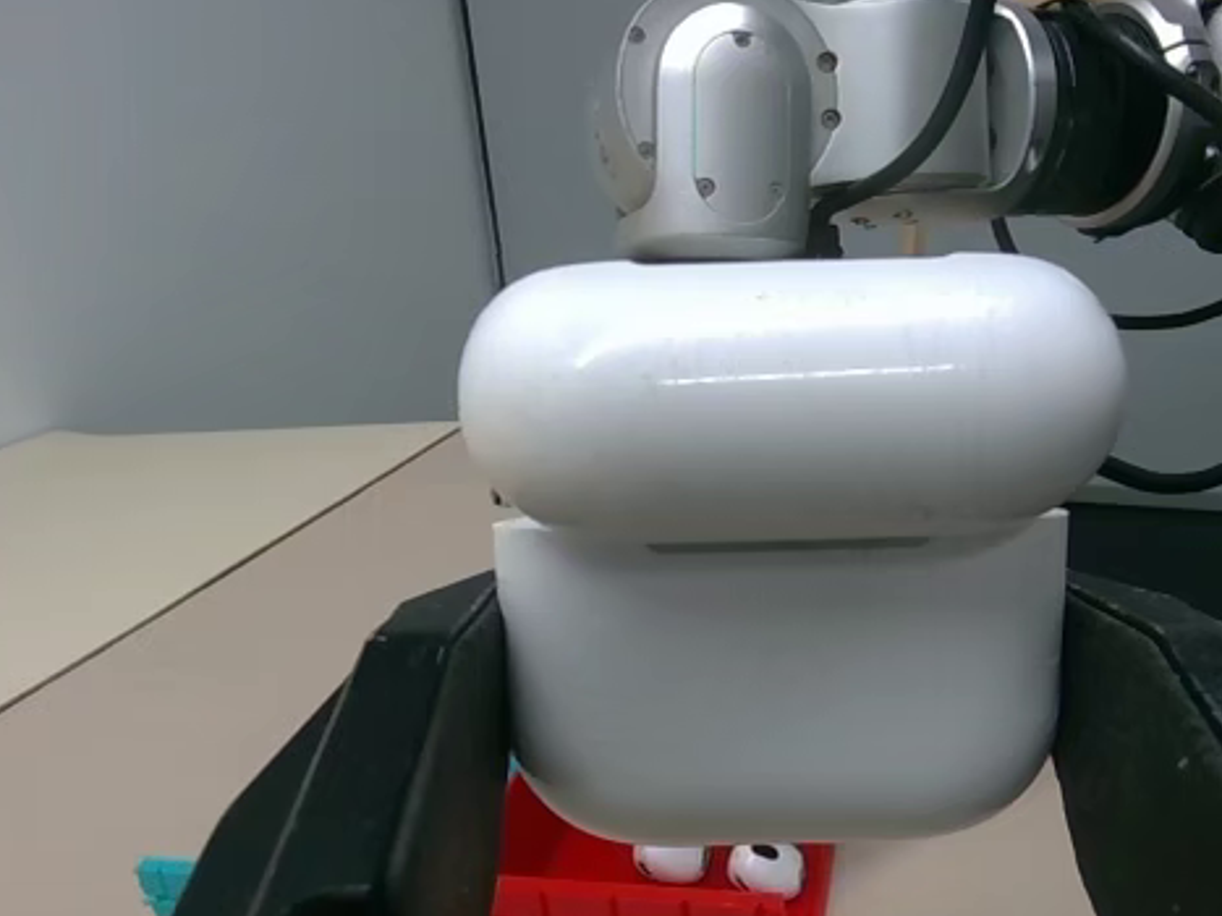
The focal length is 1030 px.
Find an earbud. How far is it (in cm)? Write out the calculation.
Position in the image: (762, 867)
Edges: (728, 871), (804, 871)
Span in pixels = 804 − 728 = 76 px
Actual span ≈ 1.7 cm
Distance = focal length × actual span ÷ span in pixels = 1030 × 1.7 ÷ 76 = 23.0 cm
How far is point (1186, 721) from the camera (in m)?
0.07
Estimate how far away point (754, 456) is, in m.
0.08
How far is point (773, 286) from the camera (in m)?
0.08
